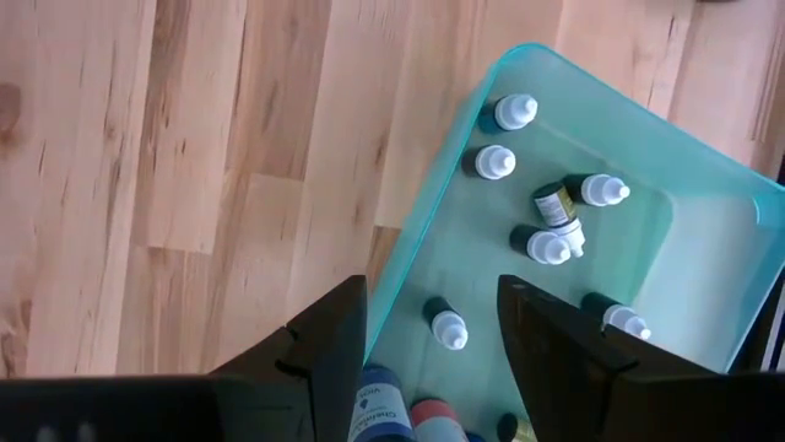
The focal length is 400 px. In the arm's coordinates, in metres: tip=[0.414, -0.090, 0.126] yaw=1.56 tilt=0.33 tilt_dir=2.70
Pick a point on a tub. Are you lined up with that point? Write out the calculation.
Tub: at (429, 246)
Going straight down, the gripper lands at: (385, 240)
Error right in the image ≈ 0.027 m
Error up in the image ≈ -0.004 m
Image right, in the arm's axes = (cos(yaw), sin(yaw)) = (cos(1.56), sin(1.56)) = (0.011, 1.000)
Image up, in the arm's axes = (-sin(yaw), cos(yaw)) = (-1.000, 0.011)
Move = error right × image right + error up × image up = 0.027 × (0.011, 1.000) + (-0.004) × (-1.000, 0.011) = (0.004, 0.027) m
Target = tip + move = (0.414, -0.090) + (0.004, 0.027) = (0.418, -0.063) m
Distance to move = √(0.004² + 0.027²) = 0.027 m
Lined up (within 0.02 m)? 0.027 ≥ 0.02, so no
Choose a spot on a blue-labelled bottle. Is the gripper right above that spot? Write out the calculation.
Blue-labelled bottle: at (374, 411)
Going straight down, the gripper lands at: (385, 240)
Error right in the image ≈ -0.010 m
Error up in the image ≈ -0.083 m
Image right, in the arm's axes = (cos(yaw), sin(yaw)) = (cos(1.56), sin(1.56)) = (0.011, 1.000)
Image up, in the arm's axes = (-sin(yaw), cos(yaw)) = (-1.000, 0.011)
Move = error right × image right + error up × image up = -0.010 × (0.011, 1.000) + (-0.083) × (-1.000, 0.011) = (0.083, -0.011) m
Target = tip + move = (0.414, -0.090) + (0.083, -0.011) = (0.497, -0.101) m
Distance to move = √(0.083² + (-0.011)²) = 0.084 m
Lined up (within 0.02 m)? 0.084 ≥ 0.02, so no
